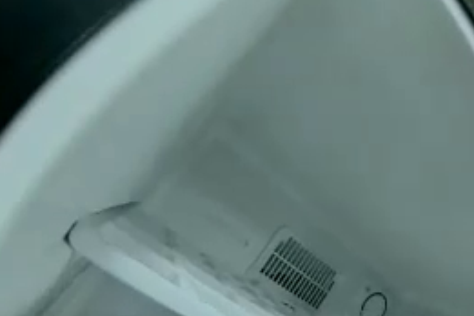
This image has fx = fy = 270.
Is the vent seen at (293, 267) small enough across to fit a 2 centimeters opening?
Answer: nope
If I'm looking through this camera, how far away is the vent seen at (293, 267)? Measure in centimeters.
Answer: 28.2 centimeters
